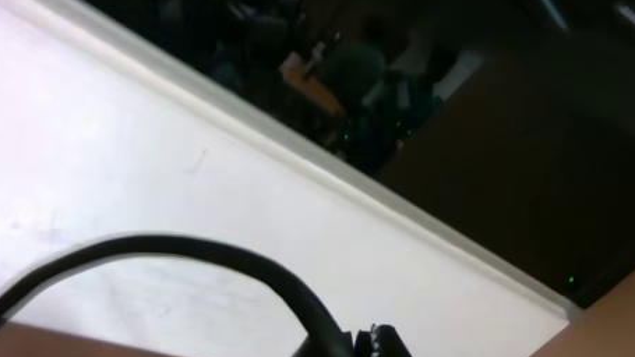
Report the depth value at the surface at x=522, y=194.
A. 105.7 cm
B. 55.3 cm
A
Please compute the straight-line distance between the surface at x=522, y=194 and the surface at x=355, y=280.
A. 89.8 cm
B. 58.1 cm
B
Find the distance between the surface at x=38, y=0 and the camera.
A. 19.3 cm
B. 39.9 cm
B
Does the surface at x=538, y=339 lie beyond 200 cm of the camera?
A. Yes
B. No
B
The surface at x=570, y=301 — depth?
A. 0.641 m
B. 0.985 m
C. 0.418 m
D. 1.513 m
B
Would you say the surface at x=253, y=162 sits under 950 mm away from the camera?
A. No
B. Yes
B
